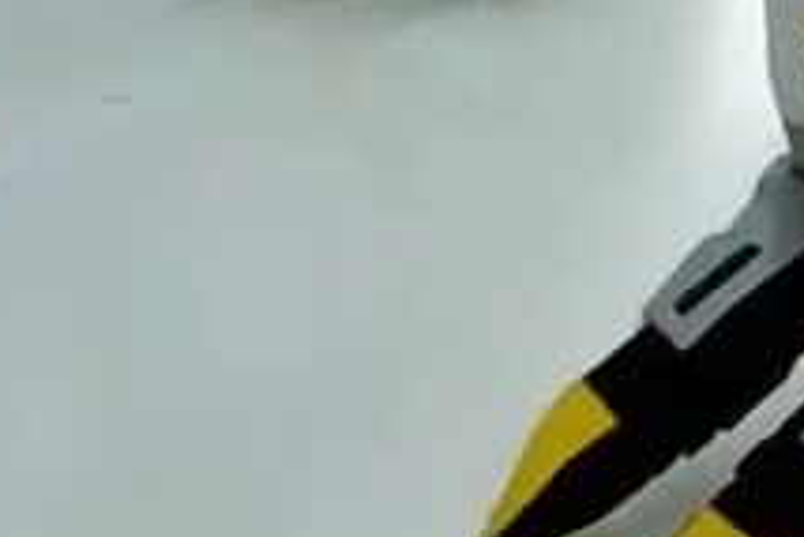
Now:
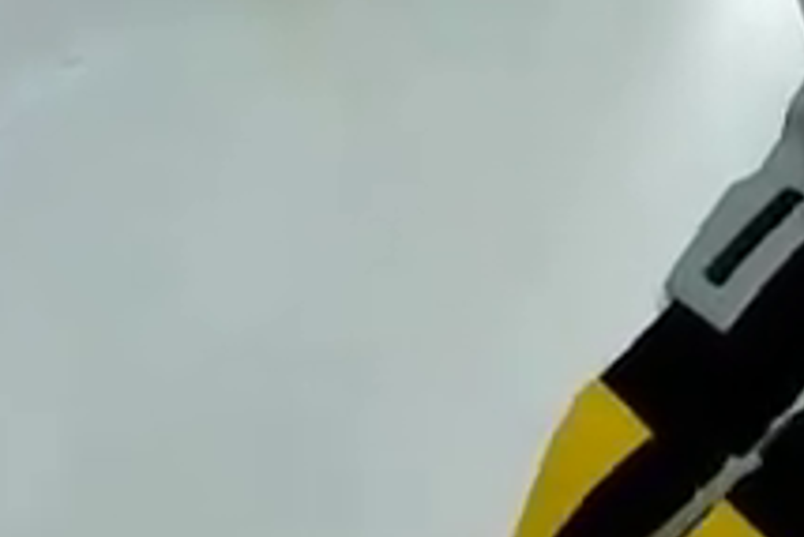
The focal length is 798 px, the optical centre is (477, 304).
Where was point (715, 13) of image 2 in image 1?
[711, 97]
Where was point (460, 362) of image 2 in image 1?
[474, 382]
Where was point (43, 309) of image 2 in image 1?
[100, 311]
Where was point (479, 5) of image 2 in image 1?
[495, 75]
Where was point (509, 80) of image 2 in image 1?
[521, 147]
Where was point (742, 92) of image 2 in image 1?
[726, 163]
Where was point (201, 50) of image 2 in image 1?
[238, 94]
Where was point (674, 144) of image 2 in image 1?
[666, 213]
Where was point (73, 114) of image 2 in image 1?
[119, 141]
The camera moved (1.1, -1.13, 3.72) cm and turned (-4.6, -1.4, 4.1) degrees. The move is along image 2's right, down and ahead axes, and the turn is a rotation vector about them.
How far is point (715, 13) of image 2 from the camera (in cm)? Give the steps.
In image 1: (711, 97)
Lens distortion: too large to triangulate
Depth ≈ 45.3 cm
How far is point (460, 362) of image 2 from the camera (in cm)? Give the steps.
In image 1: (474, 382)
Lens distortion: small
Corrected for the turn = (474, 382) rotated by (4.6, 1.4, -4.1) degrees = (497, 317)
Parallax in y = 317 - 362 = -45 px
Pixels from centre = 317 - 304 = 13 px
Depth = (focal length × move down - pixels from centre × move ahead) / parallax = (798 × (-1.13) - 13 × 3.72) / (-45) = (-901.74 - 48.36) / (-45) = -950.1 / (-45) = 21.1 cm
